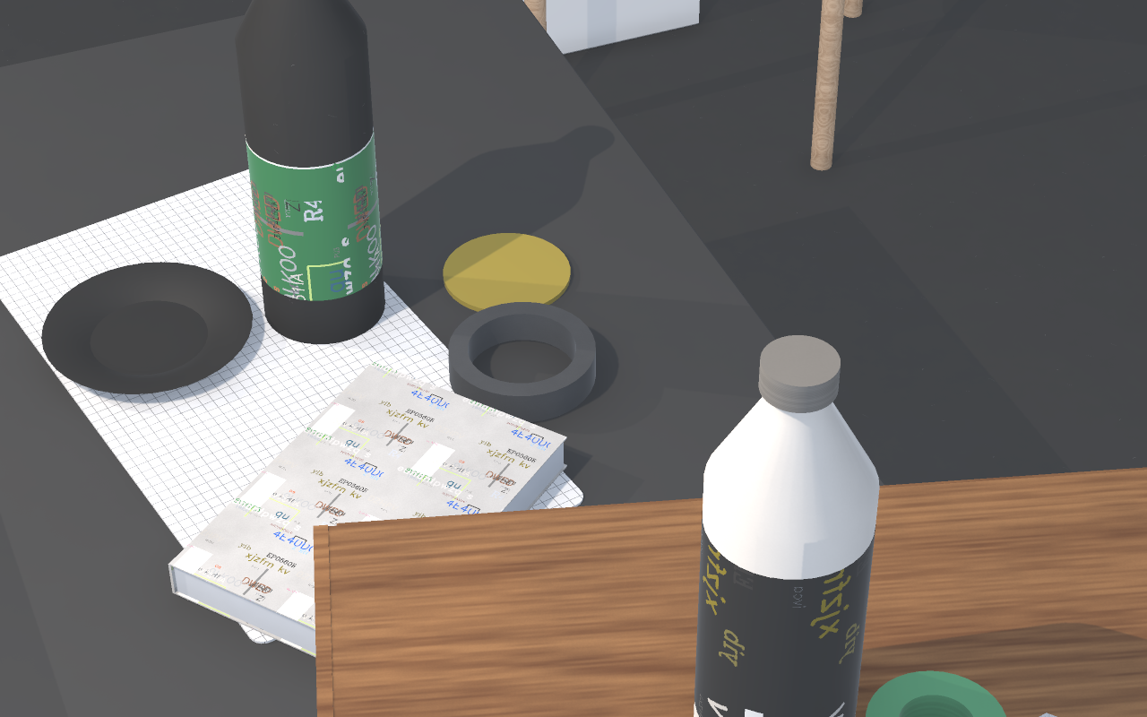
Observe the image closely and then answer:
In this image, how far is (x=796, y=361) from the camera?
906 millimetres

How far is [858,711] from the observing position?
1041 millimetres

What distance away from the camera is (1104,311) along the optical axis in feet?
9.668

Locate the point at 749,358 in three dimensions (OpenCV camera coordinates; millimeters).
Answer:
(125, 0, 1728)

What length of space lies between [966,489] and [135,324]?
0.788 m

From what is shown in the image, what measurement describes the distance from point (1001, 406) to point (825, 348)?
194.3 cm

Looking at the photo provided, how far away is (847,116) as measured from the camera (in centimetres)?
326.9

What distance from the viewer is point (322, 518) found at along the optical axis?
156.2 centimetres

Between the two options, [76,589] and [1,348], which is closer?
[76,589]

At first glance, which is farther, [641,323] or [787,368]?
[641,323]

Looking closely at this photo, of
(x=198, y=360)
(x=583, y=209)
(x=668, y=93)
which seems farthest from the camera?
(x=668, y=93)

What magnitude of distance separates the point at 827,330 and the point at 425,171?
110.7 cm

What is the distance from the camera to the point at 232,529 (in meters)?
1.555

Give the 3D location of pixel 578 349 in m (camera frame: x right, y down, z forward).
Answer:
(0.003, -0.006, 1.695)

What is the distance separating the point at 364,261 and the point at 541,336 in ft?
0.452

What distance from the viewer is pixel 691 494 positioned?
5.315ft

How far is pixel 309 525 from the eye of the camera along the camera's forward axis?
1.557 metres
